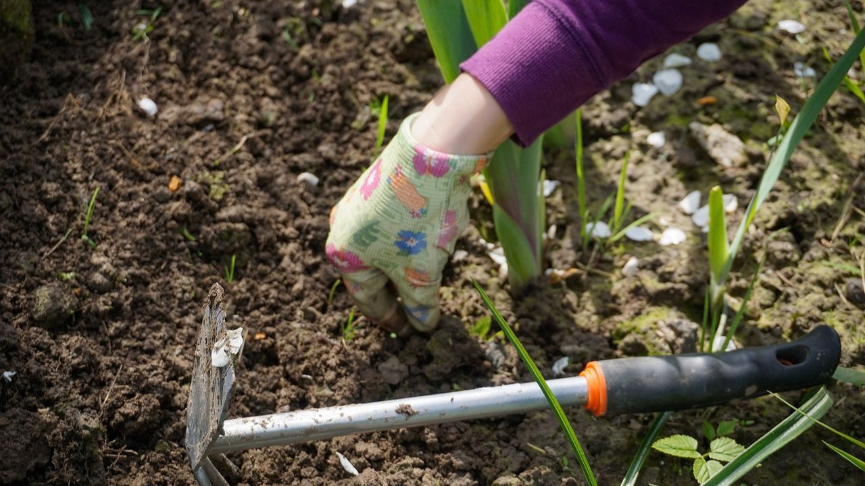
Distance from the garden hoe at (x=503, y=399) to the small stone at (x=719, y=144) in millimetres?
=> Approximately 278 millimetres.
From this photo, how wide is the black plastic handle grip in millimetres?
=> Approximately 27 millimetres.
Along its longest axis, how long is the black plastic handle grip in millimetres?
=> Approximately 135 millimetres.
